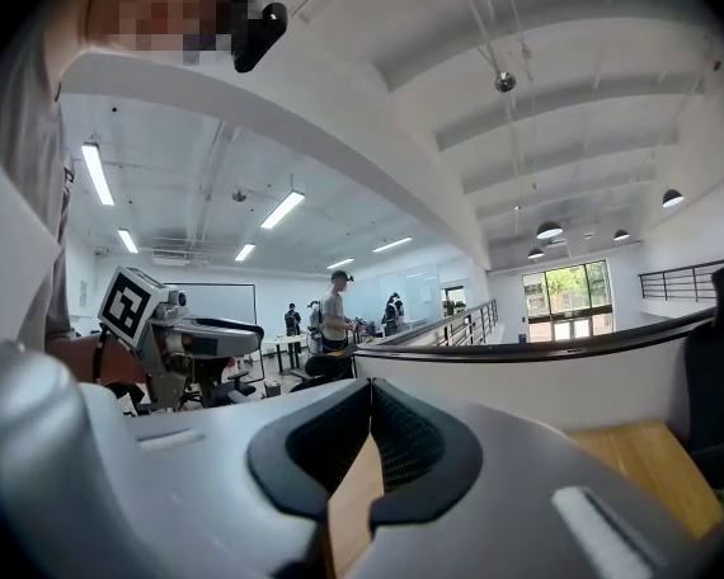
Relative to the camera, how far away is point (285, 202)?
2.561 meters

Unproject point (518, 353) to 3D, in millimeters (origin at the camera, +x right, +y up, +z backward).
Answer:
(504, -210, -492)

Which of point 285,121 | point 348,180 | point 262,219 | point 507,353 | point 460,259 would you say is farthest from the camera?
point 460,259

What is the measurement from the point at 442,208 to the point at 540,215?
493.7 centimetres

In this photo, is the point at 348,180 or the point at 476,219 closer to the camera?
the point at 348,180

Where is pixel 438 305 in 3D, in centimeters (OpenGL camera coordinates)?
(219.8, -45.7, -522.7)

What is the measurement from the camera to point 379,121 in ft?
4.596

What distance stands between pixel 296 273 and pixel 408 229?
166.13 inches

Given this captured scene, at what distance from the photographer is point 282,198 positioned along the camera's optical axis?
3849mm

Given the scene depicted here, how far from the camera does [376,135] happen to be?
130.3 centimetres

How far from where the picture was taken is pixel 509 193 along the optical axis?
3.730m

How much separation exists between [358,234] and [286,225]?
2.324 m

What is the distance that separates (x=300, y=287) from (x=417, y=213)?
578.1 centimetres

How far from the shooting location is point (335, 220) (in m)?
5.127

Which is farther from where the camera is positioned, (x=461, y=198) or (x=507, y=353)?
(x=461, y=198)

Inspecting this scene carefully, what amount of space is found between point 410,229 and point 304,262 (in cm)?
398.9

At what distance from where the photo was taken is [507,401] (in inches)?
18.52

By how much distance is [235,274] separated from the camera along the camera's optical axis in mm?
5616

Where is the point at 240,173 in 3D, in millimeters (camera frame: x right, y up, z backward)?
(-2143, 2015, -2777)

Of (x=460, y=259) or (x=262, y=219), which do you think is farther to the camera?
(x=460, y=259)

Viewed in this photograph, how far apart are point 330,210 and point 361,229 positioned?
149.3cm

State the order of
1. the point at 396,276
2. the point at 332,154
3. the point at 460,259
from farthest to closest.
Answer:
the point at 396,276
the point at 460,259
the point at 332,154

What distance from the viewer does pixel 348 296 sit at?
6.977 metres
